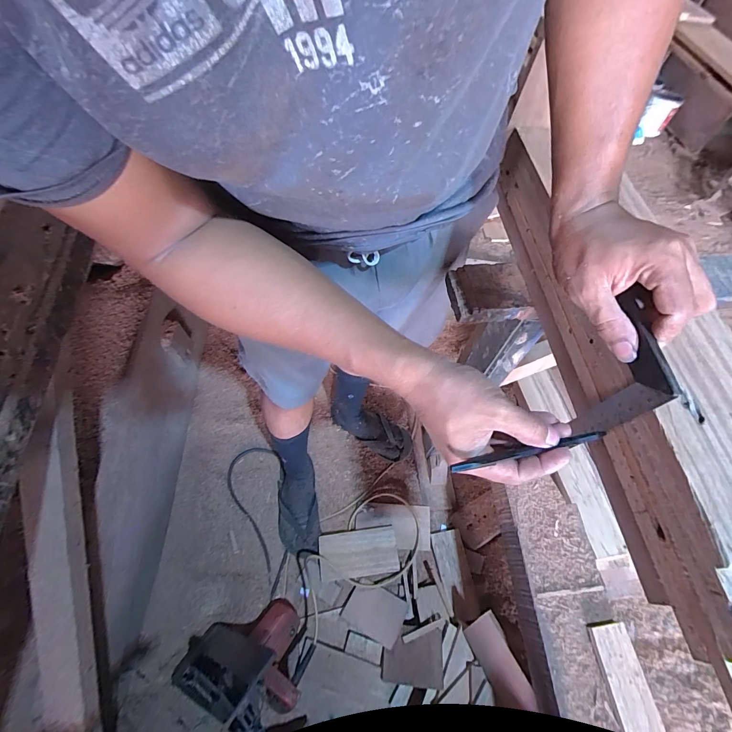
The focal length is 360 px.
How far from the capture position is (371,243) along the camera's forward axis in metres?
0.388

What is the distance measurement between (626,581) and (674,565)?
2.785ft

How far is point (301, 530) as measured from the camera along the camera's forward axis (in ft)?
3.101

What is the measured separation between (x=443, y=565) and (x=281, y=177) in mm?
964

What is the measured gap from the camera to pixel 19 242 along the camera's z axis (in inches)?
15.27

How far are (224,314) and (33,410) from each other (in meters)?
0.275

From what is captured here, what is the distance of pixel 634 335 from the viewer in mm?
291

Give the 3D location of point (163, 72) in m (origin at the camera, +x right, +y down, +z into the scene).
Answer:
(-0.090, -0.130, 0.160)

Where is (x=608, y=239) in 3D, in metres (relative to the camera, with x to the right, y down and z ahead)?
(0.191, -0.100, 0.283)

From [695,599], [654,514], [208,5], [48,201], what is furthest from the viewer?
[654,514]

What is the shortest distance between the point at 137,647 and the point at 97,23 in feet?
3.275

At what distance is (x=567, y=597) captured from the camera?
0.653 m

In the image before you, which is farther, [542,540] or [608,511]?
[608,511]

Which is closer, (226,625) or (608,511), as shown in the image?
(226,625)

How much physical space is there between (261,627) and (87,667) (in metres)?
0.361

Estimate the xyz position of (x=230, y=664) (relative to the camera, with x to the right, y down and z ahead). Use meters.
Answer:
(-0.272, 0.601, 0.724)

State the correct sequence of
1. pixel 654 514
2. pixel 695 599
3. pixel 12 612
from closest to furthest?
1. pixel 695 599
2. pixel 654 514
3. pixel 12 612

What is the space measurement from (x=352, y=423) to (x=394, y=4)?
0.949 m

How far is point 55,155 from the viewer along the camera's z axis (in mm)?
196

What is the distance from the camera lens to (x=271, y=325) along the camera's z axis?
31.5 centimetres

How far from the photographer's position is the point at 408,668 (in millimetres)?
781

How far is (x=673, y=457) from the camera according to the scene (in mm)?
266

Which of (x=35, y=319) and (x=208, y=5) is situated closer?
(x=208, y=5)
